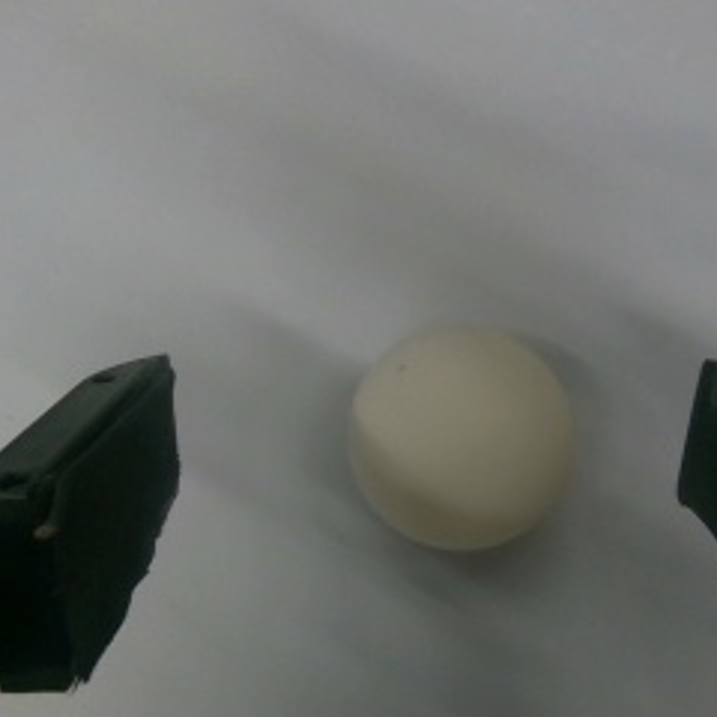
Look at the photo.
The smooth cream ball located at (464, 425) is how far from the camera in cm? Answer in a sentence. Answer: The camera is 9.9 centimetres from the smooth cream ball located at (464, 425).
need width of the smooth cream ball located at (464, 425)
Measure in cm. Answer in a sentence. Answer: I'd estimate 3.6 centimetres.
